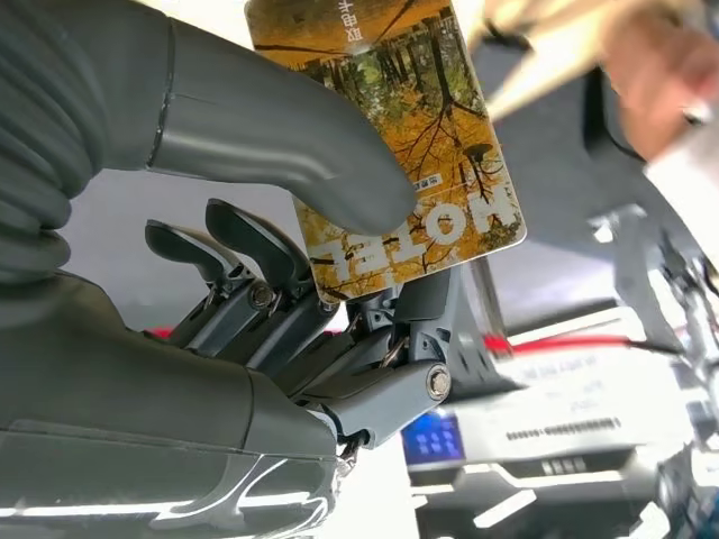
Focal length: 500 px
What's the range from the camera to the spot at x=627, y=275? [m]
Around 3.3 meters.

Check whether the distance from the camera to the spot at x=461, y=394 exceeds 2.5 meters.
No.

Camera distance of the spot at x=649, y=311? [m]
Around 3.2 meters.

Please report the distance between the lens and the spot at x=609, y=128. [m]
Around 1.0 meters.

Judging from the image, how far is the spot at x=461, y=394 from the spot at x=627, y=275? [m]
Around 2.7 meters.

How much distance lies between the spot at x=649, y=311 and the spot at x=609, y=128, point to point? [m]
Around 2.8 meters.

